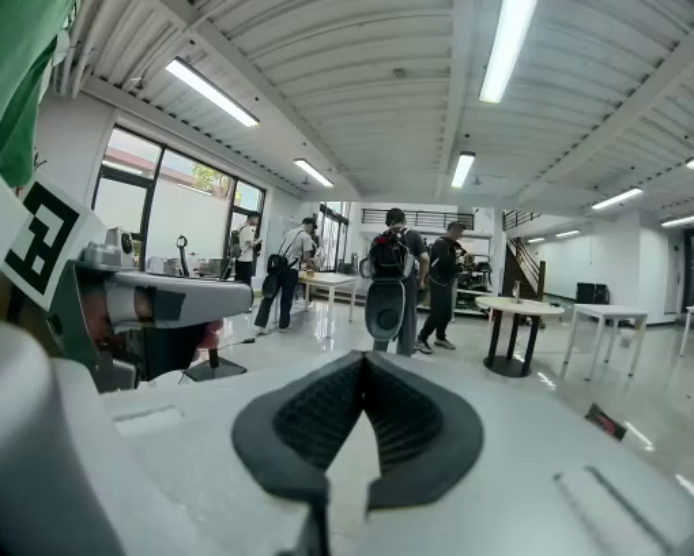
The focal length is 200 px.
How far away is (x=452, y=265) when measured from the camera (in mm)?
2223

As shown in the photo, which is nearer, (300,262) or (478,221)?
(300,262)

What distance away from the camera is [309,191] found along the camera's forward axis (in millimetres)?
5079

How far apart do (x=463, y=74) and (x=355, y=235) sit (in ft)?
14.41

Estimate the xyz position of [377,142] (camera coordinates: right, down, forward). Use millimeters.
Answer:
(431, -2003, 2625)

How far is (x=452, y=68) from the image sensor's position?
1061 millimetres

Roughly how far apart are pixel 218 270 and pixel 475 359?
15.842 feet

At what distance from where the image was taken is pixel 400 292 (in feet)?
5.06

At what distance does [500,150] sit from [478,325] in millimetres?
3137

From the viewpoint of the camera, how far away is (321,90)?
5.513 feet

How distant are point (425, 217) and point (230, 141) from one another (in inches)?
190.63

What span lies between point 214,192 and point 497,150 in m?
5.10

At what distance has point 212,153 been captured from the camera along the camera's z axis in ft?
9.63

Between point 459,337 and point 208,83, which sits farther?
point 459,337

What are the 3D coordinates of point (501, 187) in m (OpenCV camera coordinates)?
(3.229, -1.833, 3.343)

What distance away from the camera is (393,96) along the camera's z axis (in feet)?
5.36

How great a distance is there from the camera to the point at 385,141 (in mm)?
2542

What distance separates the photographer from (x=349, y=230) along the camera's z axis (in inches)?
209.50

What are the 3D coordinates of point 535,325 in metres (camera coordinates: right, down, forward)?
(1.888, 0.541, 1.605)

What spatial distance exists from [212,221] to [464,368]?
4.86 meters

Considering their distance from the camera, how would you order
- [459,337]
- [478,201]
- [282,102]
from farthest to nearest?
[478,201]
[459,337]
[282,102]

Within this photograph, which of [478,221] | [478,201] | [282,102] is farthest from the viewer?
[478,221]
